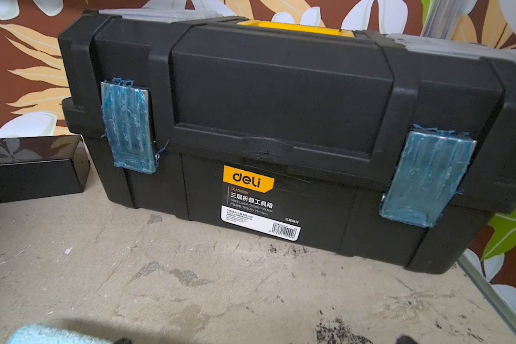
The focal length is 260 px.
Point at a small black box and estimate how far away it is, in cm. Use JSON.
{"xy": [18, 168], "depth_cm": 29.5}
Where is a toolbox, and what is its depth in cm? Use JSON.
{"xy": [360, 142], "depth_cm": 20.8}
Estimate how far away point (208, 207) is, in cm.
28.6
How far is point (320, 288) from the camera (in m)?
0.252
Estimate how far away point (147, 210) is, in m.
0.318
